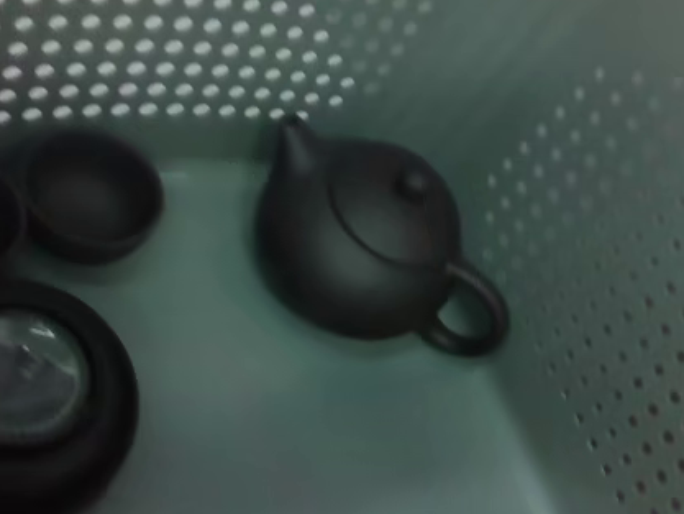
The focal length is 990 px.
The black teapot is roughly 8.5 centimeters across.
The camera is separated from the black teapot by 34.6 centimeters.
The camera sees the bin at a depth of 32.0 centimeters.
